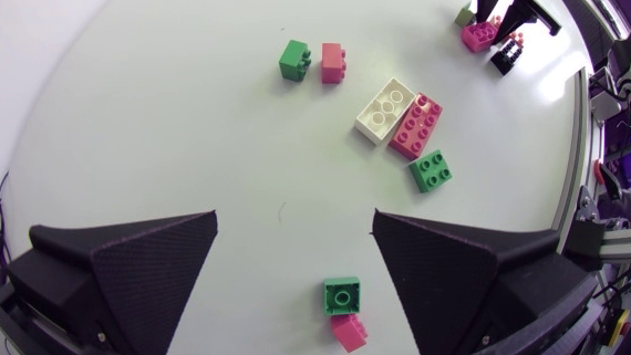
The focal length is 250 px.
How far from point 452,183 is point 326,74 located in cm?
17.3

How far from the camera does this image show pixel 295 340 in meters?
0.218

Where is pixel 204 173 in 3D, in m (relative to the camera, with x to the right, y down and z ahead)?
(-0.114, -0.003, 0.242)

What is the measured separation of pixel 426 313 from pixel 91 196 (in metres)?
0.376

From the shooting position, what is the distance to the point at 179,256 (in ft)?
0.248

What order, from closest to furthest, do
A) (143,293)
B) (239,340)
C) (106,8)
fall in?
(143,293), (239,340), (106,8)

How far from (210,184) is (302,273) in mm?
127

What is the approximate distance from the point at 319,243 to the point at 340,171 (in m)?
0.071

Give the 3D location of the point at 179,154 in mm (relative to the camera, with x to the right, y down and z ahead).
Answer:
(-147, -23, 245)

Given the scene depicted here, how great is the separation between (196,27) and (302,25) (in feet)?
0.488

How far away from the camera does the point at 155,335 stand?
56 millimetres

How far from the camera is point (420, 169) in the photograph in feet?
0.729

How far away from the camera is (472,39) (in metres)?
0.243

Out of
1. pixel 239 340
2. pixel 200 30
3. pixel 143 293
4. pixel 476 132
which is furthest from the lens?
pixel 200 30

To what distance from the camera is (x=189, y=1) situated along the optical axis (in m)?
0.279

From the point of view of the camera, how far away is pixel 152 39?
0.885 ft

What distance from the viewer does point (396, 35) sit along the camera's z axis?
0.263m

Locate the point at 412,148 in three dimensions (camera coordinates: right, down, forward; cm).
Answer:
(9.1, -2.5, 22.3)

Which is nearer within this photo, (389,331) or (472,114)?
(389,331)

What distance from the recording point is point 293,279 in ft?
0.745

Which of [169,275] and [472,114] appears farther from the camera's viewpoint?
[472,114]

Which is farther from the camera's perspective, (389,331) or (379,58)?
(379,58)
